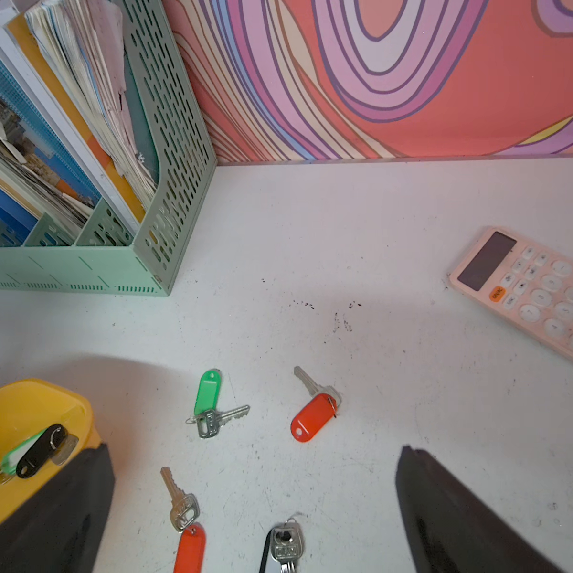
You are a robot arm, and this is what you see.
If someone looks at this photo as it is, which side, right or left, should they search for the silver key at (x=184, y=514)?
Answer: left
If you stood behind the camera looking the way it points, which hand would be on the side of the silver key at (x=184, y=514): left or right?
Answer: left
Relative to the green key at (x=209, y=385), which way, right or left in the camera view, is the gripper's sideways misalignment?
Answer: right
